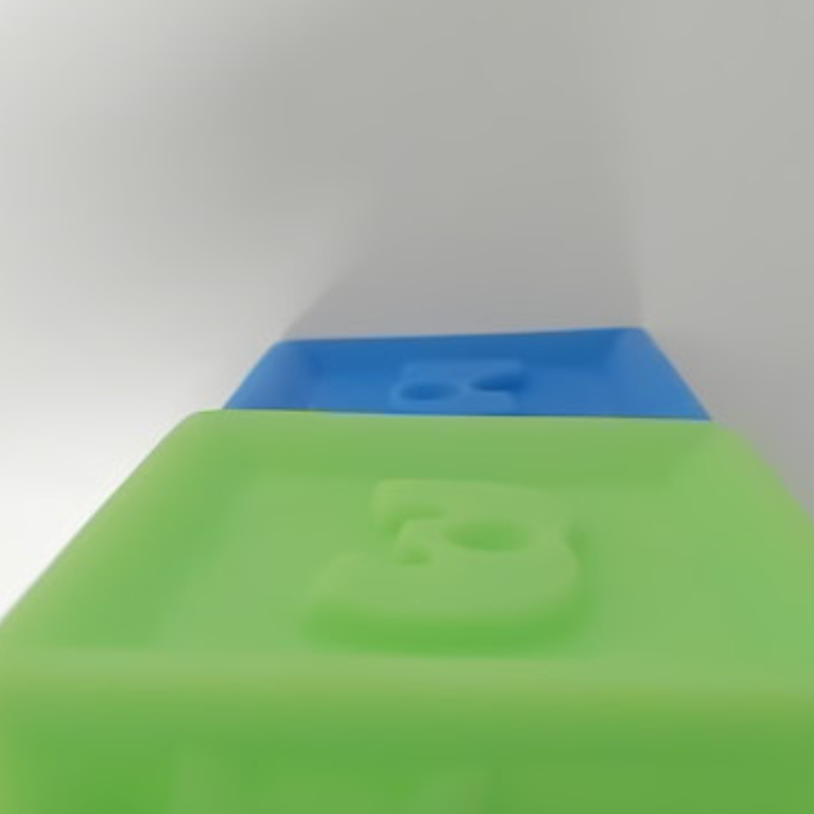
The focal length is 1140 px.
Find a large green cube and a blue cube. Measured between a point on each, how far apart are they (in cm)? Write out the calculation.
Large green cube: pixel (378, 708), depth: about 6.4 cm
Blue cube: pixel (579, 374), depth: about 14.4 cm
Gap across the image: about 3.1 cm
Depth gap = 14.4 - 6.4 = 8.0 cm
Total distance = sqrt(gap across the image^2 + depth gap^2) = sqrt(3.1^2 + 8.0^2) = 8.6 cm
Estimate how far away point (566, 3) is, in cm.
15.1
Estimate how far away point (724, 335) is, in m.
0.164
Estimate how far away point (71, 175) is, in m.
0.158
